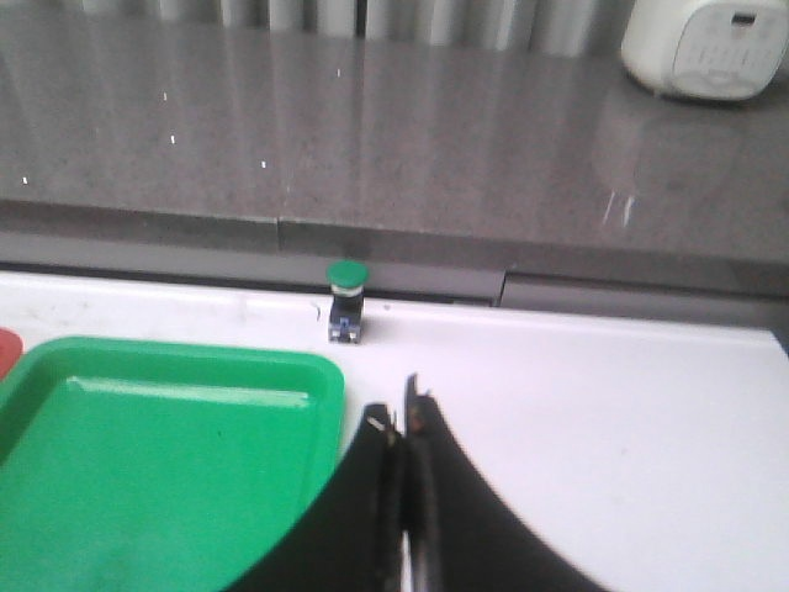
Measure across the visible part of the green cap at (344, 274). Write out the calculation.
True size ≈ 3.6 cm
Endpoints: (327, 274), (367, 274)
Apparent size = 367 − 327 = 40 px
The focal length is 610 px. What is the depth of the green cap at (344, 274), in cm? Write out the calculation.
Distance = focal length × true size / apparent size = 610 × 3.6 / 40 = 54.9 cm
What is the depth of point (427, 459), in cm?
8.9
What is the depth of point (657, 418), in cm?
53.2
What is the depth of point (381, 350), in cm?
57.2
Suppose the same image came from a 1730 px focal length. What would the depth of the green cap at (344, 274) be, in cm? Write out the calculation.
Distance = focal length × true size / apparent size = 1730 × 3.6 / 40 = 155.7 cm
